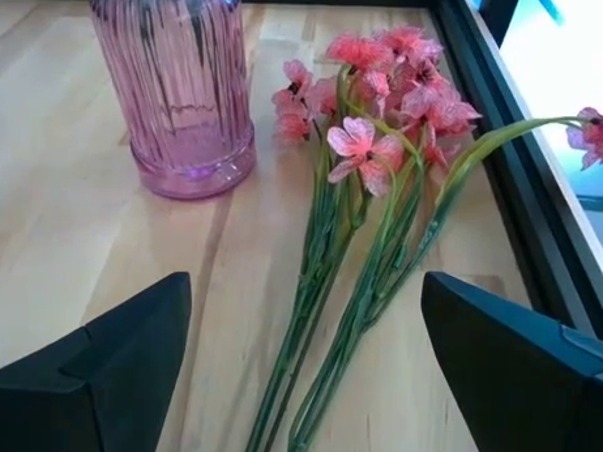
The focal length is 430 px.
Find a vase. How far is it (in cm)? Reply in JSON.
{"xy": [167, 30], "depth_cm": 16.1}
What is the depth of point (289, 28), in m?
0.345
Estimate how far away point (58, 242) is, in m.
0.199
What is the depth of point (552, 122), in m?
0.203
